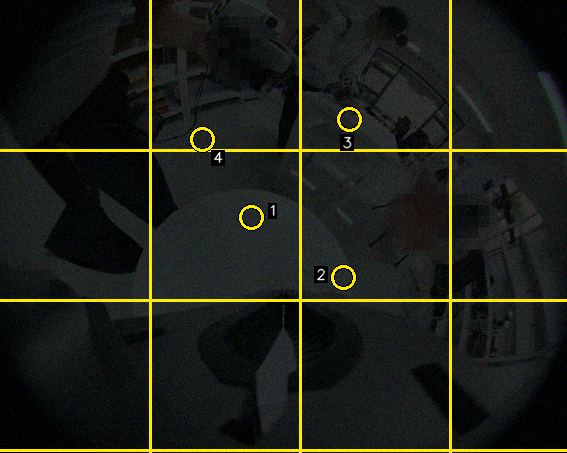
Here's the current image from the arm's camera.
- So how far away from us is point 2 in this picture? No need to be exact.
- about 32 cm
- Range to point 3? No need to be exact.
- about 49 cm
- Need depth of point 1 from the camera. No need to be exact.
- about 31 cm
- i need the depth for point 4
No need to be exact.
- about 123 cm
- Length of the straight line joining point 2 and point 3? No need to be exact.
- about 67 cm
